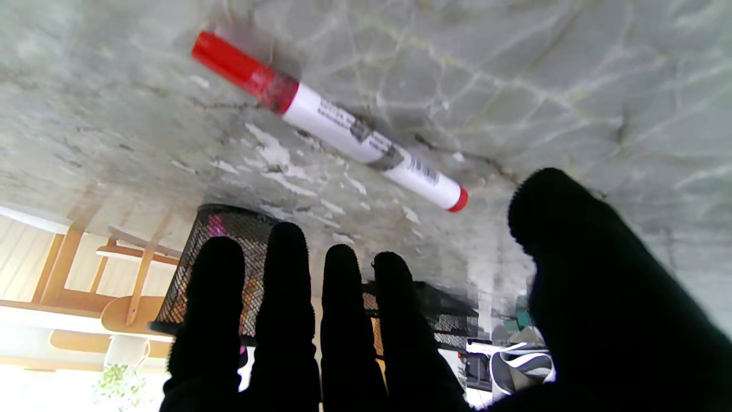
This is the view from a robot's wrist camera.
(1) need width of the red-capped white marker
(Unit: metres) Digits only.
Solution: 0.013
(2) Tell me how long the red-capped white marker is, end to end. (Unit: metres) Digits only.
Solution: 0.132
